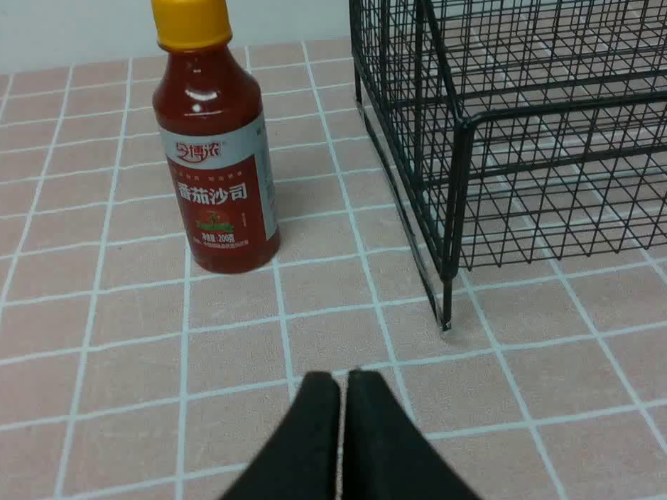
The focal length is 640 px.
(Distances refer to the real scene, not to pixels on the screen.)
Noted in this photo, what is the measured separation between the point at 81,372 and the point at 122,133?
0.717 ft

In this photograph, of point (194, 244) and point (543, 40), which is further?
point (543, 40)

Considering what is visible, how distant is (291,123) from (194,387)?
0.23 metres

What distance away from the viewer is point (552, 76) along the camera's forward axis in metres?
0.49

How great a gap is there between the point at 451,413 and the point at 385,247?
0.11m

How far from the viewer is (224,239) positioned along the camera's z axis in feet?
1.09

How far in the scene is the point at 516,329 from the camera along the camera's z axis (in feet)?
1.03

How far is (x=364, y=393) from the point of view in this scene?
0.337 ft

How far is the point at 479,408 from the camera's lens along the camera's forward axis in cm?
27.9

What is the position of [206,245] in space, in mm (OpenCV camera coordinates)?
(-67, -2, 337)

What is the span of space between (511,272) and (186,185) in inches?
6.87

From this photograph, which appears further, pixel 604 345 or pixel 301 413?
pixel 604 345

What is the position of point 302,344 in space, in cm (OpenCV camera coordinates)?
(-1.5, 4.6, 31.0)

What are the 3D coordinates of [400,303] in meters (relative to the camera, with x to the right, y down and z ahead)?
(0.035, 0.028, 0.328)

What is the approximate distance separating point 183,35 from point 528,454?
0.730ft

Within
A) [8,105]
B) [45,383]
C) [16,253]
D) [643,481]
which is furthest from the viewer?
[8,105]

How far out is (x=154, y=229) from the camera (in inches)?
14.99

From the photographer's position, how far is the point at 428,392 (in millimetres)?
287

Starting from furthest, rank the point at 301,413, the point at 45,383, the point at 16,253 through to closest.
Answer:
1. the point at 16,253
2. the point at 45,383
3. the point at 301,413

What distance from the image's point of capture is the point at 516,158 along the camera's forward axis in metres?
0.41

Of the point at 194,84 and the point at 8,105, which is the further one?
the point at 8,105

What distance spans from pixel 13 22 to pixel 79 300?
0.30 metres

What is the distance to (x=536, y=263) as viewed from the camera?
1.138ft
